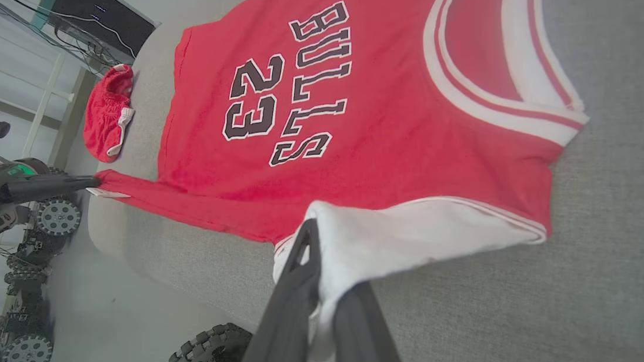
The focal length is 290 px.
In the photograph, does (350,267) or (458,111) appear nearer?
(350,267)

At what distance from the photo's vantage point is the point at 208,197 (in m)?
0.287

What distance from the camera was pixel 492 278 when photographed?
0.489 ft

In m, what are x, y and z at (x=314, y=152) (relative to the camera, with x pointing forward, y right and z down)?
(0.219, -0.005, -0.021)

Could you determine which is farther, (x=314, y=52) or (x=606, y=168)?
(x=314, y=52)

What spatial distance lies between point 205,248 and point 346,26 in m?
0.246

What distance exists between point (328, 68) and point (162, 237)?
279 millimetres

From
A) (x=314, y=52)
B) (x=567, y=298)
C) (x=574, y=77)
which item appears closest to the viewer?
(x=567, y=298)

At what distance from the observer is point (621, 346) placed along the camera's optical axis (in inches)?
4.57

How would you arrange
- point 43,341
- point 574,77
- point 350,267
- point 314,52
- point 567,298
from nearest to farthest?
point 350,267
point 567,298
point 574,77
point 314,52
point 43,341

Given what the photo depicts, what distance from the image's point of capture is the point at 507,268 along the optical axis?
0.147 meters

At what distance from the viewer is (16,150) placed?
70.70 inches

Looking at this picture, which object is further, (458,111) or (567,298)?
(458,111)

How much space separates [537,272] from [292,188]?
166 millimetres

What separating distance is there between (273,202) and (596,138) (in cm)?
21.0

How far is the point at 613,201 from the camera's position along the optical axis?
0.131 metres

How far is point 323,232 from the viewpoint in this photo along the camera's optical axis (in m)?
0.090

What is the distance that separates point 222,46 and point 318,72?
163 millimetres

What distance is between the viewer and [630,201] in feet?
0.419

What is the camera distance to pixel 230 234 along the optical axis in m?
0.274

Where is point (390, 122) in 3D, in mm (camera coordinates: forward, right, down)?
(193, 45, -38)

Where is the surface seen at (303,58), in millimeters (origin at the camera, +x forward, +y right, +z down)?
(260, -16, -107)

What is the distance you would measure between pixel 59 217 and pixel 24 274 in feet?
1.206
